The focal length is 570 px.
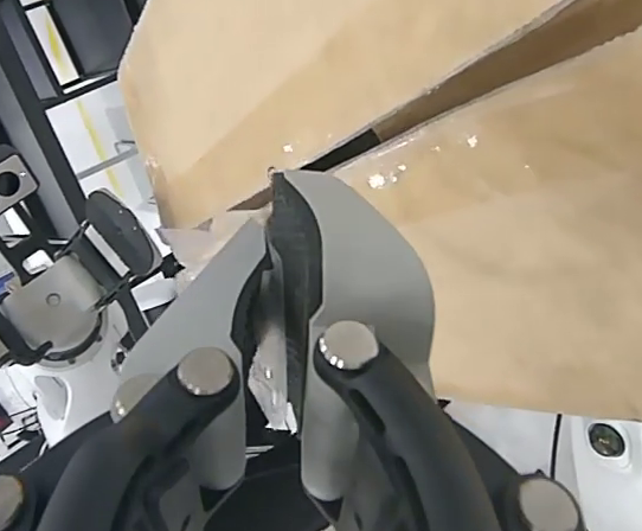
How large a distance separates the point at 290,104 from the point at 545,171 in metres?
0.097

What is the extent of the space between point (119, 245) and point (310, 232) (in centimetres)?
27.3

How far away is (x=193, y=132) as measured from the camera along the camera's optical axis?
0.942 feet

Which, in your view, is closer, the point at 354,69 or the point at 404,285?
the point at 404,285

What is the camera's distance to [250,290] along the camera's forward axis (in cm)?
10.4

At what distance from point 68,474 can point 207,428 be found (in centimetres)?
1.8

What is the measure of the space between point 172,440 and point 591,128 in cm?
11.5

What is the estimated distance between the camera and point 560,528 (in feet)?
0.242

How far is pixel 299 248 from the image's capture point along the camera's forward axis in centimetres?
10.4

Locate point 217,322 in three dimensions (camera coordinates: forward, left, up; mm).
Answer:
(97, 18, -10)

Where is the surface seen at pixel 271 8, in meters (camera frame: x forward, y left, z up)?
(0.195, 0.018, 0.088)

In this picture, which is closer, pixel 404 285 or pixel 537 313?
pixel 404 285

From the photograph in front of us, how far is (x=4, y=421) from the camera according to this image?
1.372 m

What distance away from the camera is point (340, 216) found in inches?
4.04

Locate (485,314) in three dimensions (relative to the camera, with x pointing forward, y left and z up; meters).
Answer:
(0.208, -0.056, -0.019)

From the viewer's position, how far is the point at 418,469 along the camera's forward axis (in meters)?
0.074

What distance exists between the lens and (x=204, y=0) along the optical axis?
0.755ft

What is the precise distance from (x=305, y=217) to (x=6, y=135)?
99.2cm

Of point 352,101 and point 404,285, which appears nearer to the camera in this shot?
point 404,285

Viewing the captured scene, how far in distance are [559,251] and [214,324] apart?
0.364 feet

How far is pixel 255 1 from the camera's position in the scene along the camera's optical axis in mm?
201
